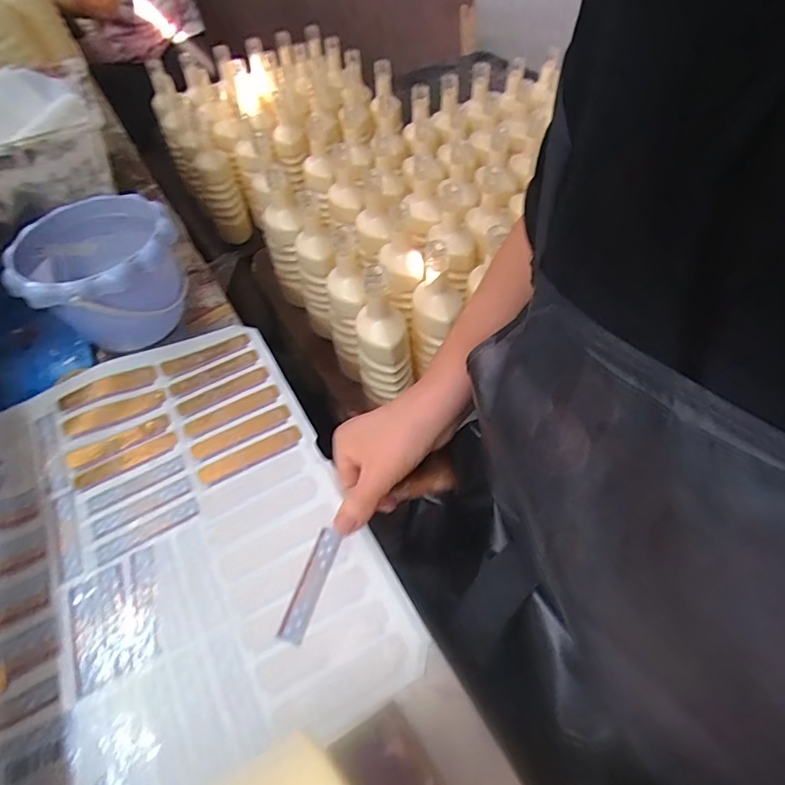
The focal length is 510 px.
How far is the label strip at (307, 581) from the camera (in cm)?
37.7
